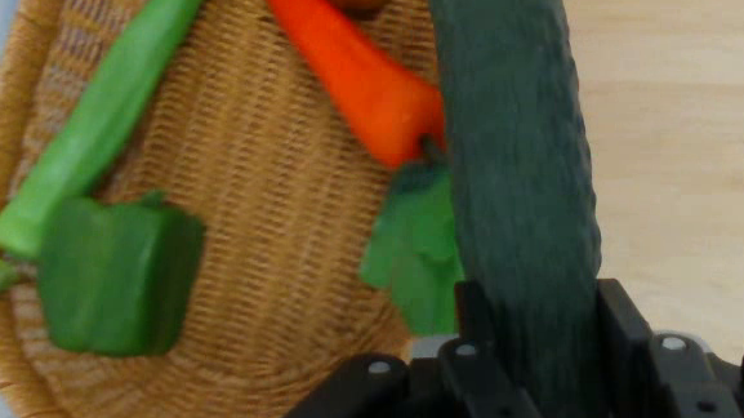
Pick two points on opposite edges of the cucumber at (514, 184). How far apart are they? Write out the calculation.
Real size ≈ 3.4 cm
Edges: (452, 192), (591, 176)
Size in pixels = √((591 − 452)² + (192 − 176)²) = 140 px
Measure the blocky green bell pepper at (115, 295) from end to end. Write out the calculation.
Real size ≈ 7.4 cm
Edges: (108, 355), (127, 204)
Size in pixels = √((127 − 108)² + (355 − 204)²) = 152 px
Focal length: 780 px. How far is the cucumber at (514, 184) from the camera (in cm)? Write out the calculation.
Depth = focal length × real size / size in pixels = 780 × 3.4 / 140 = 18.9 cm
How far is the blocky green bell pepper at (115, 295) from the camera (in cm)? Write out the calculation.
Depth = focal length × real size / size in pixels = 780 × 7.4 / 152 = 38.0 cm
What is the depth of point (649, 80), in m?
0.377
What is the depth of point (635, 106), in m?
0.377
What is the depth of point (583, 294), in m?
0.180
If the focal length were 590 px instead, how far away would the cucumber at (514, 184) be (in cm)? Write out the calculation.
Depth = focal length × real size / size in pixels = 590 × 3.4 / 140 = 14.3 cm
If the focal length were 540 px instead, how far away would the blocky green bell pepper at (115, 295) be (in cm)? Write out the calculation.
Depth = focal length × real size / size in pixels = 540 × 7.4 / 152 = 26.3 cm
